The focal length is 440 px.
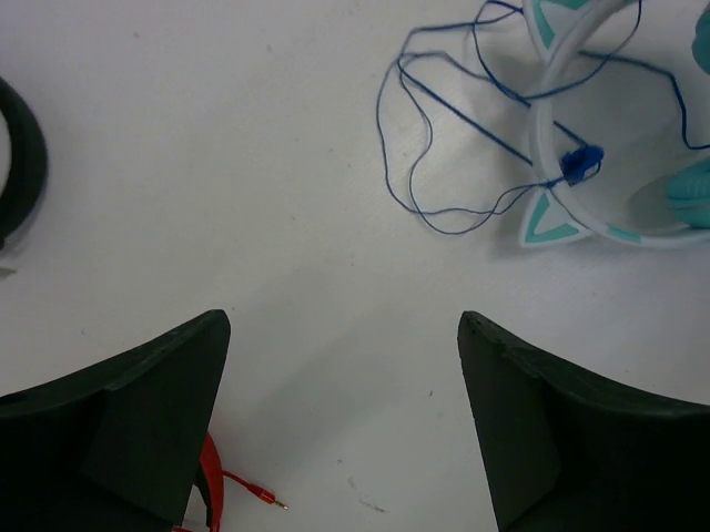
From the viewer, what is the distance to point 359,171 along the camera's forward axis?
33.7cm

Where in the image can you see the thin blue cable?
(419, 157)

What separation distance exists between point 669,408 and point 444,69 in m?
0.319

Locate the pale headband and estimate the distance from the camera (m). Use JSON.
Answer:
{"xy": [540, 133], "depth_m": 0.302}

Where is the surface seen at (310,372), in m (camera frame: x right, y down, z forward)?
(-0.039, 0.082, 0.350)

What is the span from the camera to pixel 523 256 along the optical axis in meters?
0.343

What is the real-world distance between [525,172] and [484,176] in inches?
1.28

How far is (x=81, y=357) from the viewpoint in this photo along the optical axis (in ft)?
1.142

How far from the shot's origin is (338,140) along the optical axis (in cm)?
33.4

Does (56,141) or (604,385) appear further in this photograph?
(56,141)

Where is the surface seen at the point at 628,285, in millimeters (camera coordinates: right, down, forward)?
(217, 11, 345)

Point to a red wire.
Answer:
(261,492)

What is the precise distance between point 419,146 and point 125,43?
23.9 centimetres

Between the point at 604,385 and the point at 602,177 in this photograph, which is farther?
the point at 602,177

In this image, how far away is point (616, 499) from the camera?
62 mm

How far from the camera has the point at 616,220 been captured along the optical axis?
34.0 centimetres

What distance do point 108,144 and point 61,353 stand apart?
17.2 cm

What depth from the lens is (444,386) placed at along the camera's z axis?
0.351m

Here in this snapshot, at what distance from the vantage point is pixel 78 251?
0.341 m

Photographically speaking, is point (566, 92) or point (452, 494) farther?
point (452, 494)
